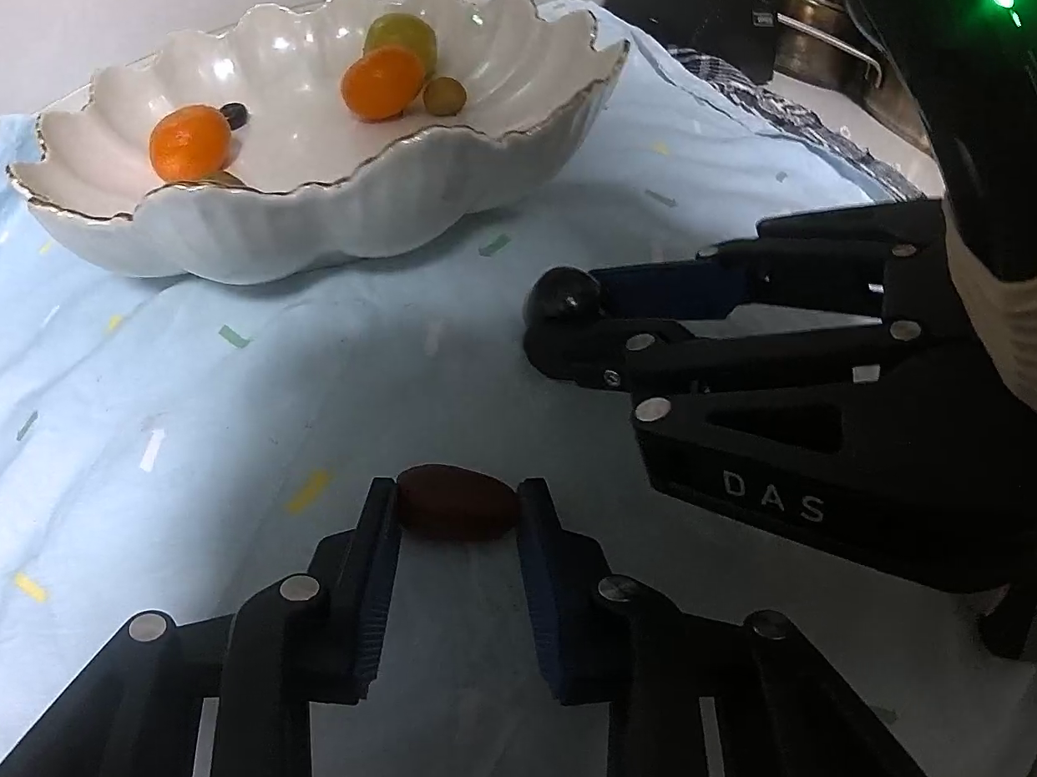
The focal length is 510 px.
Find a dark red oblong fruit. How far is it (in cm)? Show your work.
Pixel: (442, 501)
Opposite edges: (455, 541), (460, 468)
Size in the image = √((460 - 455)² + (541 - 468)²) = 73 px
True size ≈ 1.8 cm
Depth = focal length × true size / size in the image = 510 × 1.8 / 73 = 12.6 cm
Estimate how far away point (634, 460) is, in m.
0.137
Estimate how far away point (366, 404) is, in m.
0.150
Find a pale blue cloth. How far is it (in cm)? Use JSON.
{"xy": [118, 444], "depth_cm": 13.7}
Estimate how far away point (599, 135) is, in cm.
25.8
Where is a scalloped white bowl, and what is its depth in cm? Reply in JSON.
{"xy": [331, 188], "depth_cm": 12.0}
